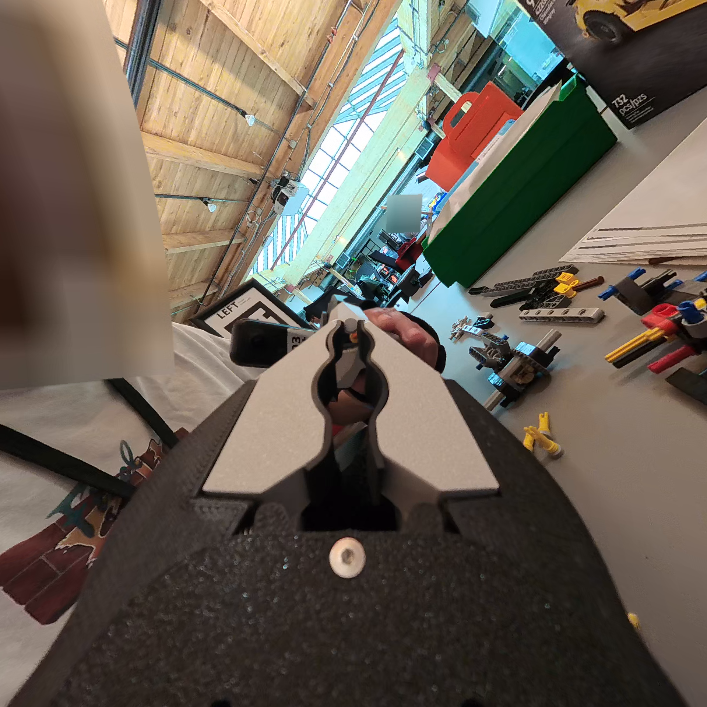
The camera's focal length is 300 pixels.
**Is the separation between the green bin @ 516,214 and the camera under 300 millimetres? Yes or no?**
No

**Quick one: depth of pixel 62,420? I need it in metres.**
It's about 0.249 metres away.

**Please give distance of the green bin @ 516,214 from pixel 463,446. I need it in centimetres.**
Close to 49.5 centimetres.

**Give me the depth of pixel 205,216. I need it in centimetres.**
The depth is 444.5 centimetres.

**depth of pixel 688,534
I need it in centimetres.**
The camera is 10.1 centimetres from pixel 688,534.

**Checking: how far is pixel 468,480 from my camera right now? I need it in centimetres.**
That's 6.6 centimetres.

